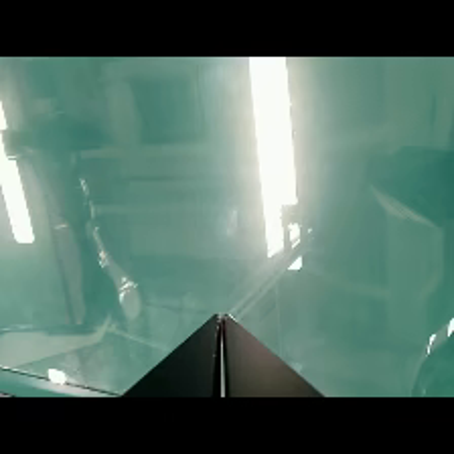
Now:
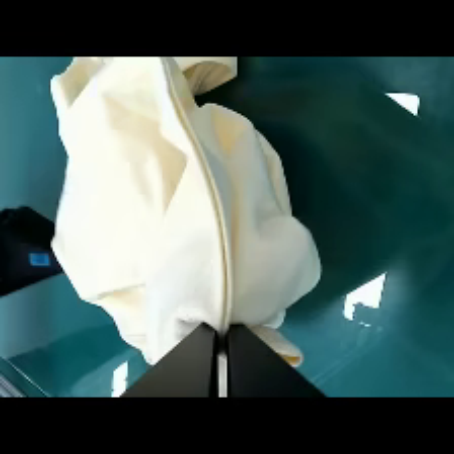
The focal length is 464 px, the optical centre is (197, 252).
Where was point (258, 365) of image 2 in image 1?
on the gripper
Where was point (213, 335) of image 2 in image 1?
on the gripper
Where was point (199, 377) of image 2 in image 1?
on the gripper
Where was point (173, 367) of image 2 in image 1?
on the gripper
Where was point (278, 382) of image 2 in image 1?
on the gripper
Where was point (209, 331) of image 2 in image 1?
on the gripper
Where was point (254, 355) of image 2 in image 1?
on the gripper
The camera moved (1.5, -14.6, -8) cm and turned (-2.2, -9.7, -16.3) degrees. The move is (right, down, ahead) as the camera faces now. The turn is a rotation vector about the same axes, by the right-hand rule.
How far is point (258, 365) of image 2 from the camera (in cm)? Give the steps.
In image 1: it moves with the camera, so can't triangulate
Depth by eye ~ 12.1 cm
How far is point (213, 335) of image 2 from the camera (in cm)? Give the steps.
In image 1: it moves with the camera, so can't triangulate
Depth by eye ~ 14.4 cm
